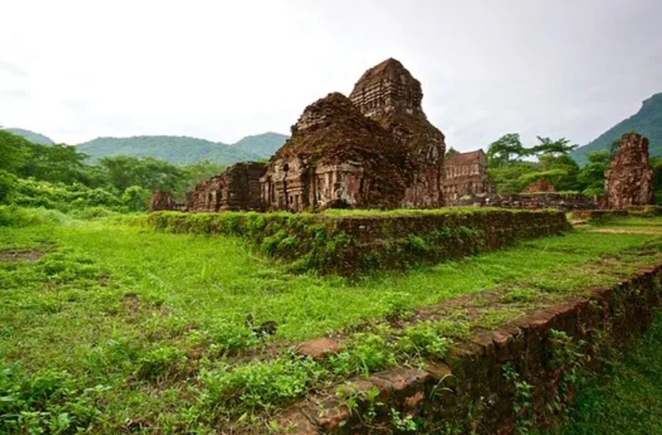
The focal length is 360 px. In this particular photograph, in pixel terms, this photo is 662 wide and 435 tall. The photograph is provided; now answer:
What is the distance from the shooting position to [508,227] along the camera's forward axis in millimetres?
9892

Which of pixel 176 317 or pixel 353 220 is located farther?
pixel 353 220

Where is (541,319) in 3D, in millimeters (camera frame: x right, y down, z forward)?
(1815, 883, 3060)

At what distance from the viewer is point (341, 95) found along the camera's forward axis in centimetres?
1034

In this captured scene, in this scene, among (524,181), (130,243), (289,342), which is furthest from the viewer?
(524,181)

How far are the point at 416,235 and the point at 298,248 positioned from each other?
2.28 meters

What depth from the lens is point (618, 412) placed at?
330 centimetres

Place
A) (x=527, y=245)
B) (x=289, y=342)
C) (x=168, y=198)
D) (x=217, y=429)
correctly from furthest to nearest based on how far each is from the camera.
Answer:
(x=168, y=198) > (x=527, y=245) > (x=289, y=342) > (x=217, y=429)

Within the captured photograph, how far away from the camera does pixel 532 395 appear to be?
2.91 meters

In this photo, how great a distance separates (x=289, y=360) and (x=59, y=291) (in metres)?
3.04

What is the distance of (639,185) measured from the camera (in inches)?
842

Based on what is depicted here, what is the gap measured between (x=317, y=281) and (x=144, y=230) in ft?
26.6

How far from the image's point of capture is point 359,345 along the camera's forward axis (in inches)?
92.8

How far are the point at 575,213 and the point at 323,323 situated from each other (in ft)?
65.6

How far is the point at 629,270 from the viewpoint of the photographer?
5155mm

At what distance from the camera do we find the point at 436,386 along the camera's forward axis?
212cm

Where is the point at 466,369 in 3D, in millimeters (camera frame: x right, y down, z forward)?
(909, 1020, 2362)

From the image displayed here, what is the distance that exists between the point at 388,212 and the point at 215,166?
51.6 m

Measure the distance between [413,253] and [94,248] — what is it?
603 centimetres

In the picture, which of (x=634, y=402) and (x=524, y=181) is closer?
(x=634, y=402)

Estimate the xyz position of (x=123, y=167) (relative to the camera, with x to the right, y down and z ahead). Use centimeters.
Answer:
(-2238, -537, 3865)

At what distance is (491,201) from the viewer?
2257cm

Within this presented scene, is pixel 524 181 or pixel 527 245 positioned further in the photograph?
pixel 524 181
